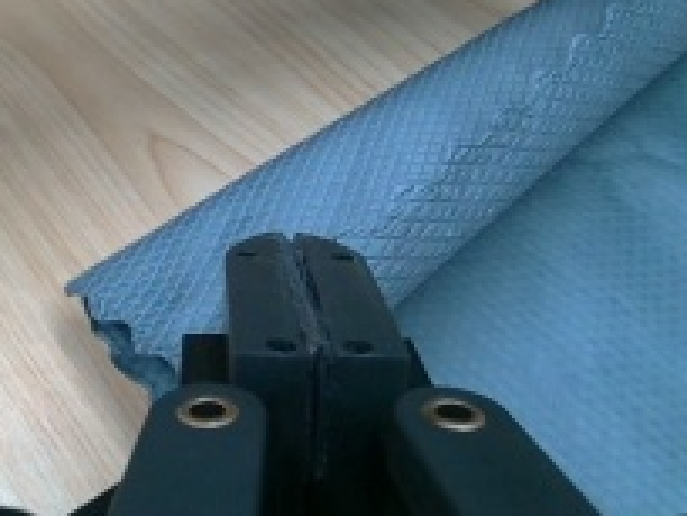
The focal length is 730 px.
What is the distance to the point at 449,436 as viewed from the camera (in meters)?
0.072

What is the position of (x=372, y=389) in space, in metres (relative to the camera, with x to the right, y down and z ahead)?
(0.003, 0.014, 0.079)

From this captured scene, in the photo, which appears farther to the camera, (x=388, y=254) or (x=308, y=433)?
(x=388, y=254)

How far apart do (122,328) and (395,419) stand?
7.5 cm

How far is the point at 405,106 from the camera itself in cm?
17.0

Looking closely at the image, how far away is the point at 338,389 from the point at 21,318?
99 mm

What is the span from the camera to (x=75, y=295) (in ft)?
0.461

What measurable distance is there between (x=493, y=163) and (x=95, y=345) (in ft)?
0.309

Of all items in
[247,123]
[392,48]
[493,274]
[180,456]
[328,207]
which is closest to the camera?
[180,456]

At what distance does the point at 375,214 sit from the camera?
14.4 cm

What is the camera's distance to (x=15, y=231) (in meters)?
0.165

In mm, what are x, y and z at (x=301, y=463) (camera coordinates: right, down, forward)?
(-5, 23, 81)

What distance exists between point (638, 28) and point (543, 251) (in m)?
0.066

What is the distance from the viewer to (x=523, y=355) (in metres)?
0.156

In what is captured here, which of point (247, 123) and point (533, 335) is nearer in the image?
point (533, 335)

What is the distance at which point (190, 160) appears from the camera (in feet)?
0.605

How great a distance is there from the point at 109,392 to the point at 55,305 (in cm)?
2.7

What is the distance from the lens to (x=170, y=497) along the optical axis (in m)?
0.059

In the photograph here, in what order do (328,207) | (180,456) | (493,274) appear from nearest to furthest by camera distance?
1. (180,456)
2. (328,207)
3. (493,274)

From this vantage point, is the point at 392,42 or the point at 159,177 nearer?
the point at 159,177

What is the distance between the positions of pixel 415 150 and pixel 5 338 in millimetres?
96

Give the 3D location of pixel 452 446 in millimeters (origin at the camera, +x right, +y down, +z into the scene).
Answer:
(10, 18, 70)

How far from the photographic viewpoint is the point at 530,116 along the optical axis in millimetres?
173
